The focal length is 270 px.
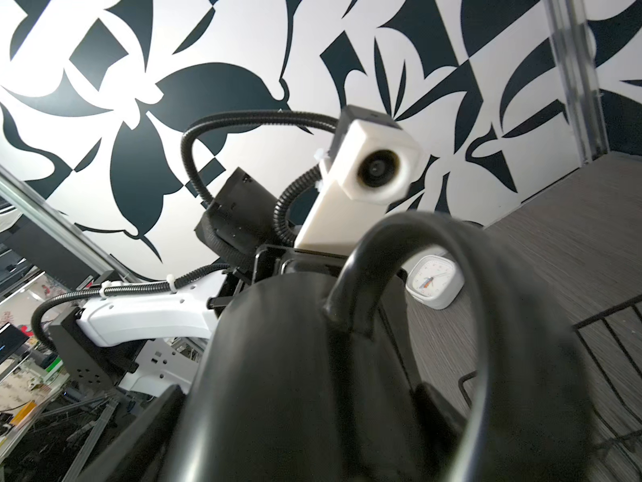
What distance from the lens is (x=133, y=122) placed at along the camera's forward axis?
1.675 feet

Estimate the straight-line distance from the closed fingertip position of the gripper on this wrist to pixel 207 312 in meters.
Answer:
0.196

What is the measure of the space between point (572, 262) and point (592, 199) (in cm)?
14.0

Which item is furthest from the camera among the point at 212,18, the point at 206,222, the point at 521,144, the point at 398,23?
the point at 521,144

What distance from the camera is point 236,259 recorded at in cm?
20.3

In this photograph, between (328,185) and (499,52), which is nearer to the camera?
(328,185)

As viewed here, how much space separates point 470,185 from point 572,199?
16.9 cm

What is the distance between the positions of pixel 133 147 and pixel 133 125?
1.68 inches

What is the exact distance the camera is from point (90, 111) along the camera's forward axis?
1.621 ft

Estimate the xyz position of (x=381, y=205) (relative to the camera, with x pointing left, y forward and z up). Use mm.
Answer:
(-31, 147, 18)

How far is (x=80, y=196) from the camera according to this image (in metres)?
0.562

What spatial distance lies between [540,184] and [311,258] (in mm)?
717

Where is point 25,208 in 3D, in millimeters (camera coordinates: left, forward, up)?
(656, 540, 68)

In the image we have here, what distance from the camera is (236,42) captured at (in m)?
0.476

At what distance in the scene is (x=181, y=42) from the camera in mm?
465

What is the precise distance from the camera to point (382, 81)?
53.3cm

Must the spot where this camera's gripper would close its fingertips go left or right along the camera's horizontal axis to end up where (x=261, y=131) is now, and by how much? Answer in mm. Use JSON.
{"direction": "left", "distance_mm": 117}

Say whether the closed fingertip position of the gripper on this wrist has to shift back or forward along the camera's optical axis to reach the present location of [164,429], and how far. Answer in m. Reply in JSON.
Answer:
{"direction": "back", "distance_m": 0.018}

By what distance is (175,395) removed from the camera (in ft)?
0.275

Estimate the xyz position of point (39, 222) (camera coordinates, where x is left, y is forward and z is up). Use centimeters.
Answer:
(63.6, 55.3, 4.0)

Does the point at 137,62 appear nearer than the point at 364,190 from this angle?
No

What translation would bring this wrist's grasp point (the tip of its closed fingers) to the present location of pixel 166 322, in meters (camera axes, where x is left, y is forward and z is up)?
(0.165, 0.194, -0.035)

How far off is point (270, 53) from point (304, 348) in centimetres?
55.0

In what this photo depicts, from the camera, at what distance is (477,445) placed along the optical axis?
4.0 cm

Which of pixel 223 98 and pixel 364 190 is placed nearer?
pixel 364 190

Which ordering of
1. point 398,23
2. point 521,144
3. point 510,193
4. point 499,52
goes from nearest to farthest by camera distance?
point 398,23 → point 499,52 → point 521,144 → point 510,193

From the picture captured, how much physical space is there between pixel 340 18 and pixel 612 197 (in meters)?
0.546
